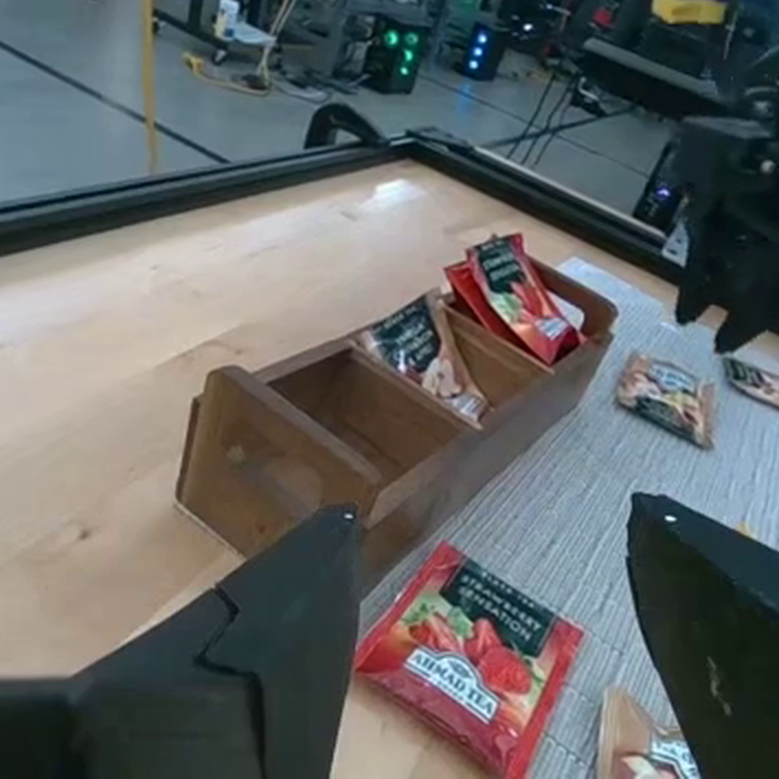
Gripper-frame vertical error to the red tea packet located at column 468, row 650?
down by 0.116m
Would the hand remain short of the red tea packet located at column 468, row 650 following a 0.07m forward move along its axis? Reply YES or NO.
YES
